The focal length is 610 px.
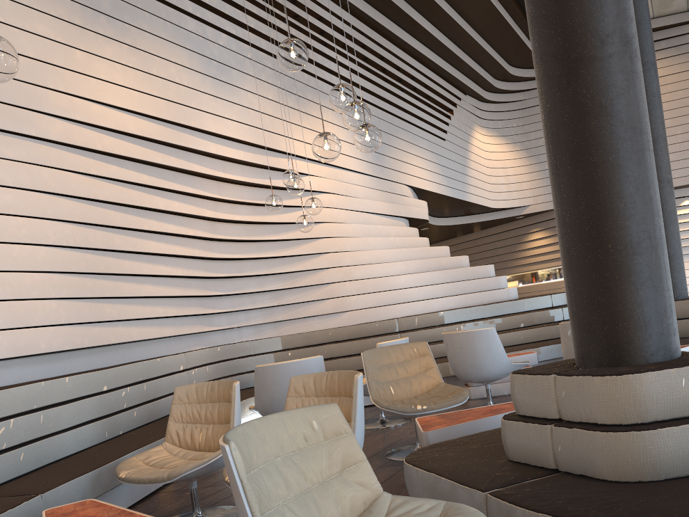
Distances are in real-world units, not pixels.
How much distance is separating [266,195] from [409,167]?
3.70 m

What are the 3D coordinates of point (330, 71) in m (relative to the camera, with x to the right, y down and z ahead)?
(-0.18, -2.37, 8.16)

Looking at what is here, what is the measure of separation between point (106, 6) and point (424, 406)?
387cm

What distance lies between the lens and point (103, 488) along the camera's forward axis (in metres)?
3.49

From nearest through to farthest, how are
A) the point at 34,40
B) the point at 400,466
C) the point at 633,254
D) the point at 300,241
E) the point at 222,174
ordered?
1. the point at 633,254
2. the point at 400,466
3. the point at 34,40
4. the point at 222,174
5. the point at 300,241

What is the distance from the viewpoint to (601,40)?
230 centimetres

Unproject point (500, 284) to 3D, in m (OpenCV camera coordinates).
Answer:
(2.14, 0.37, 8.46)

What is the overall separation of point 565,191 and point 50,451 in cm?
339

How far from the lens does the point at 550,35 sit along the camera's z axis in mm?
2391

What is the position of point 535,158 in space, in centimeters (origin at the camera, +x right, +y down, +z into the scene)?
(429, -222, 1418)

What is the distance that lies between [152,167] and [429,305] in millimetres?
3893

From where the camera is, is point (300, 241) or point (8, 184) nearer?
point (8, 184)

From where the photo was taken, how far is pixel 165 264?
18.0 ft

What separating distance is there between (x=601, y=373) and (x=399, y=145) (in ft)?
25.6

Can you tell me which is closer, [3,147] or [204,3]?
[3,147]

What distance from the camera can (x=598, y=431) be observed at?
80.2 inches

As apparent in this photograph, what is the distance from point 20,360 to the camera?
12.9ft

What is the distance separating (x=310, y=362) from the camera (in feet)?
15.3

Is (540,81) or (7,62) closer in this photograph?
(7,62)

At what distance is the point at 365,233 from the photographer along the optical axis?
7973 mm

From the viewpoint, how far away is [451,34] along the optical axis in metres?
11.2

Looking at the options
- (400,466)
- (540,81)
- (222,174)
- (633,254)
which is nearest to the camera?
(633,254)

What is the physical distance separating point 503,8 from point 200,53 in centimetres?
717
